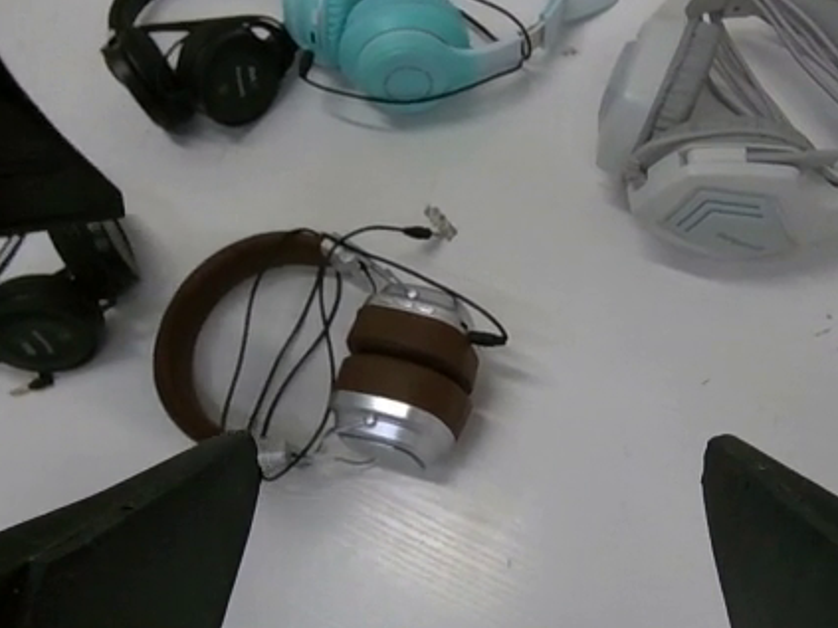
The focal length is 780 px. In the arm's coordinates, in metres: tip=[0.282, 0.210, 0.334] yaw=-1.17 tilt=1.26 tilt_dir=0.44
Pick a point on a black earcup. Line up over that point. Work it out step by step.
Black earcup: pixel (38, 325)
Going straight down, the gripper lands at: (557, 596)
Error right in the image ≈ -0.311 m
Error up in the image ≈ 0.151 m
Image right, in the arm's axes = (cos(yaw), sin(yaw)) = (cos(-1.17), sin(-1.17)) = (0.390, -0.921)
Image up, in the arm's axes = (-sin(yaw), cos(yaw)) = (0.921, 0.390)
Move = error right × image right + error up × image up = -0.311 × (0.390, -0.921) + 0.151 × (0.921, 0.390) = (0.018, 0.345) m
Target = tip + move = (0.282, 0.210) + (0.018, 0.345) = (0.300, 0.555) m
Distance to move = √(0.018² + 0.345²) = 0.345 m
Lined up before the move (within 0.02 m)? 0.345 ≥ 0.02, so no
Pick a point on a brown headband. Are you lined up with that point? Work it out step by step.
Brown headband: pixel (280, 248)
Going straight down, the gripper lands at: (557, 596)
Error right in the image ≈ -0.175 m
Error up in the image ≈ 0.214 m
Image right, in the arm's axes = (cos(yaw), sin(yaw)) = (cos(-1.17), sin(-1.17)) = (0.390, -0.921)
Image up, in the arm's axes = (-sin(yaw), cos(yaw)) = (0.921, 0.390)
Move = error right × image right + error up × image up = -0.175 × (0.390, -0.921) + 0.214 × (0.921, 0.390) = (0.129, 0.245) m
Target = tip + move = (0.282, 0.210) + (0.129, 0.245) = (0.411, 0.455) m
Distance to move = √(0.129² + 0.245²) = 0.277 m
Lined up (within 0.02 m)? 0.277 ≥ 0.02, so no
